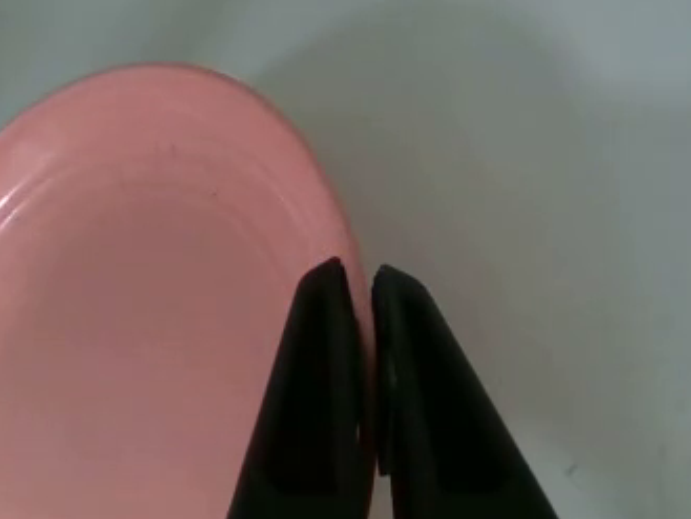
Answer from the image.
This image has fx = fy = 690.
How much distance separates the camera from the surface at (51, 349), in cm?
16.6
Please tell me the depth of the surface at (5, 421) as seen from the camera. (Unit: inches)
6.5
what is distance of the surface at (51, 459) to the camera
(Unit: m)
0.158
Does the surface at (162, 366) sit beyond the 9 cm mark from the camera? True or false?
True.
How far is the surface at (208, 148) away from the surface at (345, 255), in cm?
5.2
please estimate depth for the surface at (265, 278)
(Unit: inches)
5.6
